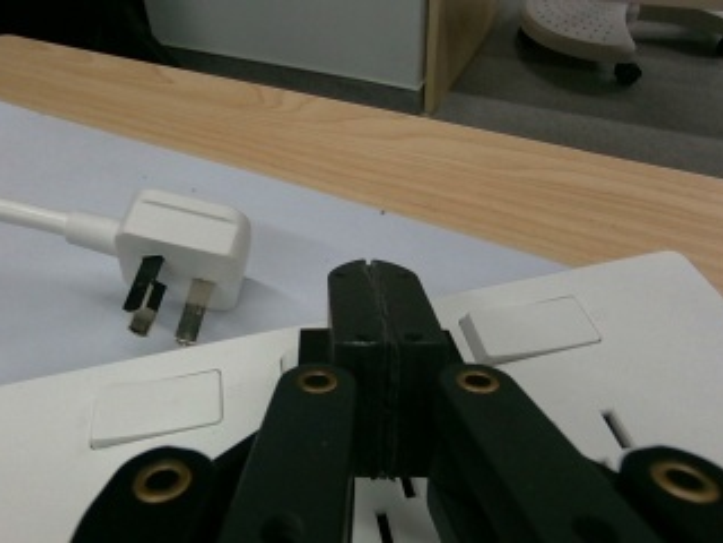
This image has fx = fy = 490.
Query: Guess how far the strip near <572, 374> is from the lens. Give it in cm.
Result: Around 11.1 cm.
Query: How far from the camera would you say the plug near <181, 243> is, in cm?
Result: Around 13.0 cm.
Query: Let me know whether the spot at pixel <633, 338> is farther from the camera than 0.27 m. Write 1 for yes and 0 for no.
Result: 0
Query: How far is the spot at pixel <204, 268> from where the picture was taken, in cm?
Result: Around 13.5 cm.
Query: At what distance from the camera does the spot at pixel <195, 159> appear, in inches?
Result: Around 8.5 in.
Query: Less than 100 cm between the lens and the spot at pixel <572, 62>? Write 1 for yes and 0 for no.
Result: 0
